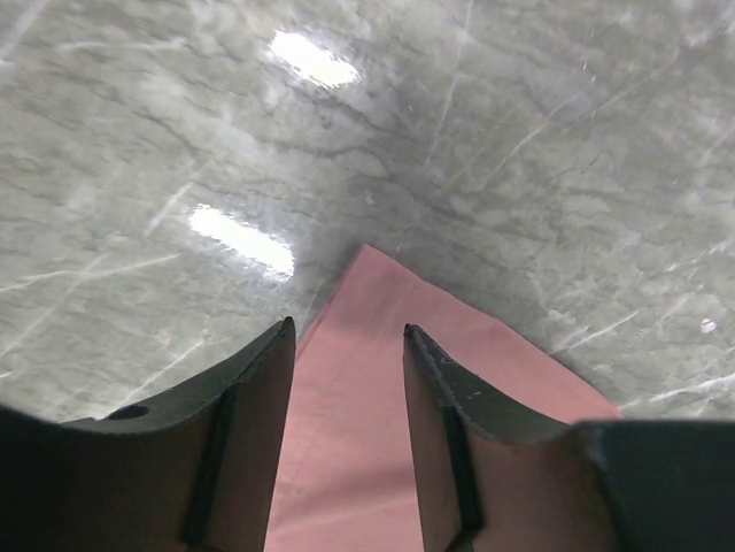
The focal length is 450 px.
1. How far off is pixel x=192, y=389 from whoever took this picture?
Roughly 8.8cm from the viewpoint.
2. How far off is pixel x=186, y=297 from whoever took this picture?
Roughly 19.2cm from the viewpoint.
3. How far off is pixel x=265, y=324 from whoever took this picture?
Roughly 19.7cm from the viewpoint.
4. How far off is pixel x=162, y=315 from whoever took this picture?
Roughly 19.5cm from the viewpoint.
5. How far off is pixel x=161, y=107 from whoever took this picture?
Roughly 16.6cm from the viewpoint.
